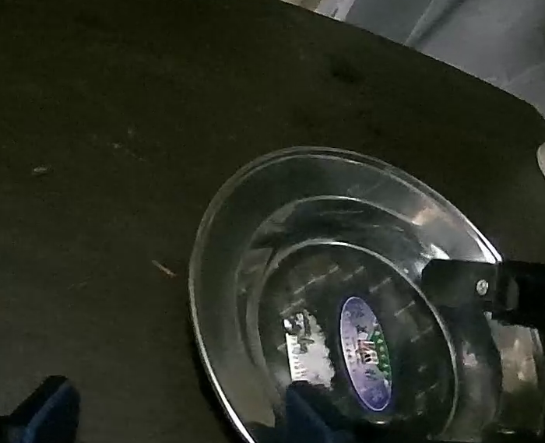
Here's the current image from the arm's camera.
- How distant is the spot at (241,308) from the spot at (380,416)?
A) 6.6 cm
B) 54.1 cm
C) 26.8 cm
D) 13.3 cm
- A)
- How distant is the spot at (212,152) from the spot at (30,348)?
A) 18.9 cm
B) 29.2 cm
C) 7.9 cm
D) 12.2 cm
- D)
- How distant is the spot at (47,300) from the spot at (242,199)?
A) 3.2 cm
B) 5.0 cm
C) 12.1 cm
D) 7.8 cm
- D)
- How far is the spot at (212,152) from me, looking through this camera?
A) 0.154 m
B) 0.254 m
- B)
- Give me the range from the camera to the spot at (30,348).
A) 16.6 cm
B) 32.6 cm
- A)
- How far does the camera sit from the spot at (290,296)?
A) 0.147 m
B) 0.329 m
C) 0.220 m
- C)
